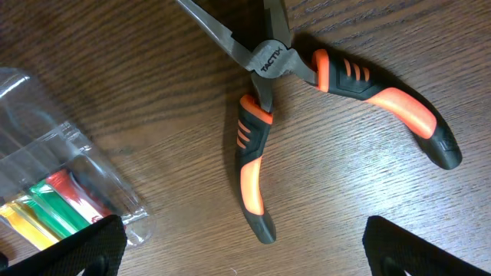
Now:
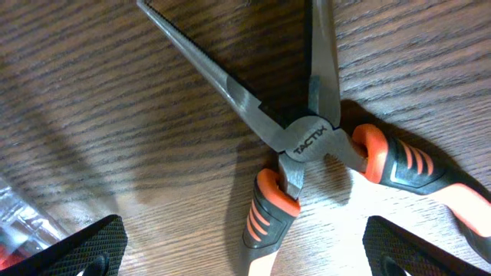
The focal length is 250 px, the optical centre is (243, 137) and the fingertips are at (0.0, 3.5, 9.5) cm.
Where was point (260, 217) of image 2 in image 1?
[244, 127]
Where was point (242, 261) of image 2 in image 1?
[236, 173]
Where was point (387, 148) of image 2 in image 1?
[329, 60]
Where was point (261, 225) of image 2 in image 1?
[245, 133]
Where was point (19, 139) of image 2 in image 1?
[73, 85]
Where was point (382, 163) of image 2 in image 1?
[327, 73]
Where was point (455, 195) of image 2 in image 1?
[391, 98]
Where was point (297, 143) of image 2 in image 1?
[262, 63]
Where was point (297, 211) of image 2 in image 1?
[269, 118]
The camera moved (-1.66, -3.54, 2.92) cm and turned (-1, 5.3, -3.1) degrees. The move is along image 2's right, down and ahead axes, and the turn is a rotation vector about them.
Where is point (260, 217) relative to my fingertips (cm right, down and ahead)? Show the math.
Match in image 1: (244, 127)
Lens distortion: small
With the camera's turn undone = (244, 127) rotated by (1, -5.3, 3.1) degrees = (221, 122)
Parallax in y = 122 - 217 = -95 px
Pixels from centre = 122 - 137 = -15 px
Depth = (focal length × move down - pixels from centre × move ahead) / parallax = (250 × (-3.54) - (-15) × 2.92) / (-95) = (-885 - (-43.8)) / (-95) = -841.2 / (-95) = 8.9 cm
Right of the camera = (x - centre x) × depth / focal length = (260 - 243) × 8.9 / 250 = 0.6 cm
Down from the camera = (y - centre y) × depth / focal length = (217 - 137) × 8.9 / 250 = 2.8 cm
From the fingertips = (right, down, depth) - fingertips = (0.6, 2.8, 8.9) - (0.0, 3.5, 9.5) = (0.6, -0.7, -0.6) cm
Would closing now pinch that exact spot? yes
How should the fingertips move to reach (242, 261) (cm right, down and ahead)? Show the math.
Match in image 1: (236, 173)
Lens distortion: small
With the camera's turn undone = (236, 173) rotated by (1, -5.3, 3.1) degrees = (211, 168)
Parallax in y = 168 - 261 = -93 px
Pixels from centre = 168 - 137 = 31 px
Depth = (focal length × move down - pixels from centre × move ahead) / parallax = (250 × (-3.54) - 31 × 2.92) / (-93) = (-885 - 90.52) / (-93) = -975.52 / (-93) = 10.5 cm
Right of the camera = (x - centre x) × depth / focal length = (242 - 243) × 10.5 / 250 = 0.0 cm
Down from the camera = (y - centre y) × depth / focal length = (261 - 137) × 10.5 / 250 = 5.2 cm
From the fingertips = (right, down, depth) - fingertips = (0.0, 5.2, 10.5) - (0.0, 3.5, 9.5) = (0.0, 1.7, 1.0) cm
Would closing now pinch that exact spot? no
